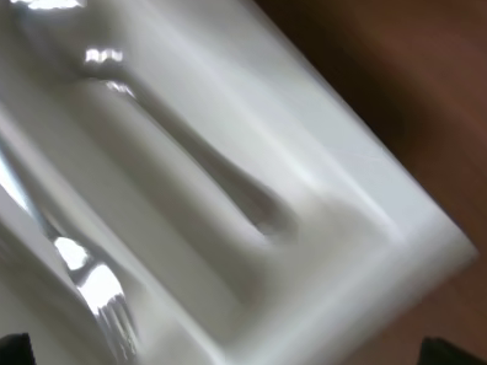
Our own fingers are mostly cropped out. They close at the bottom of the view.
Q1. from the fingertips, is the utensil at <65, 23> under 100mm away
(A) Yes
(B) No
A1. B

